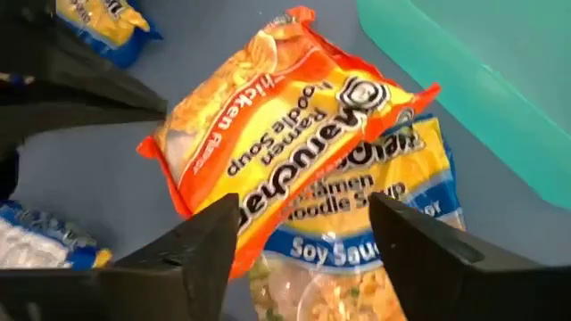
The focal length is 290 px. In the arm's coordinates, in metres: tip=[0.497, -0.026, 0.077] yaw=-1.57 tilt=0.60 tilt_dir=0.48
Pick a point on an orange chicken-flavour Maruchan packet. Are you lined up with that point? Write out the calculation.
Orange chicken-flavour Maruchan packet: at (294, 101)
Where the gripper would land if lowered straight down: (329, 209)
Offset right in the image: about -0.012 m
Offset up in the image: about 0.050 m
Image right, in the arm's axes = (cos(yaw), sin(yaw)) = (cos(-1.57), sin(-1.57)) = (0.001, -1.000)
Image up, in the arm's axes = (-sin(yaw), cos(yaw)) = (1.000, 0.001)
Move = offset right * image right + offset up * image up = -0.012 * (0.001, -1.000) + 0.050 * (1.000, 0.001) = (0.050, 0.012) m
New position = tip + move = (0.497, -0.026) + (0.050, 0.012) = (0.547, -0.014) m
Distance to move = sqrt(0.050^2 + 0.012^2) = 0.051 m
Lined up (within 0.02 m)? 0.051 >= 0.02, so no
